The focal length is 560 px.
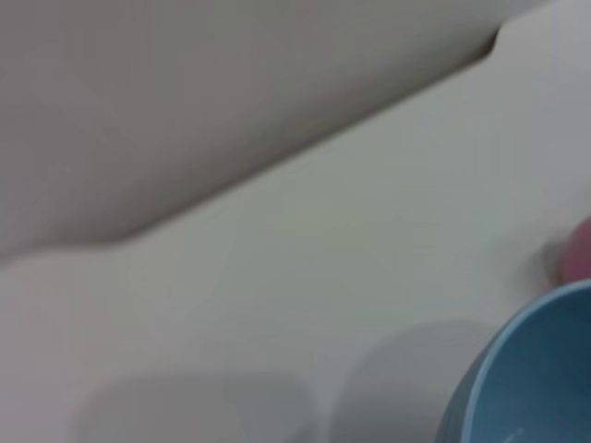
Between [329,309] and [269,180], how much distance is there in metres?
0.092

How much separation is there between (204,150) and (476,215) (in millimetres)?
168

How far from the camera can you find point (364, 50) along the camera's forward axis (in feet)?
1.243

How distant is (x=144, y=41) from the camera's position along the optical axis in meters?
0.274

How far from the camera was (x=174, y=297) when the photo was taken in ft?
0.920

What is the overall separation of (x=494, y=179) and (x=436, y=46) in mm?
136

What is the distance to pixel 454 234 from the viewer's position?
0.315 meters

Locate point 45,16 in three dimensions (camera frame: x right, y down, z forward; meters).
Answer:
(-0.102, -0.087, 0.237)

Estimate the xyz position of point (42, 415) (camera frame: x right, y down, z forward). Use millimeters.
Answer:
(-106, 83, 245)

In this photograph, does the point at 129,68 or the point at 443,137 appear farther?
the point at 443,137

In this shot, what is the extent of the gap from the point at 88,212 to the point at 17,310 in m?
0.074

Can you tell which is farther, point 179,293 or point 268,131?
point 268,131

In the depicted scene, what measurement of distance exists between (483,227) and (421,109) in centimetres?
10.3

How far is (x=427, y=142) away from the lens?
1.184 ft

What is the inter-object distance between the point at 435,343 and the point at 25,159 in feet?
0.720

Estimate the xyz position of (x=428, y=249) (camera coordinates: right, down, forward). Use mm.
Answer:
(76, 14, 308)

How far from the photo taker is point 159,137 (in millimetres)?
321

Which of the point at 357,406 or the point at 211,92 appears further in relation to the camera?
the point at 211,92

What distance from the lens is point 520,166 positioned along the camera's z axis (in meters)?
0.352

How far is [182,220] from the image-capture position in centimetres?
31.2

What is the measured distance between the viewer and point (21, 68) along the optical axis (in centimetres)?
24.7
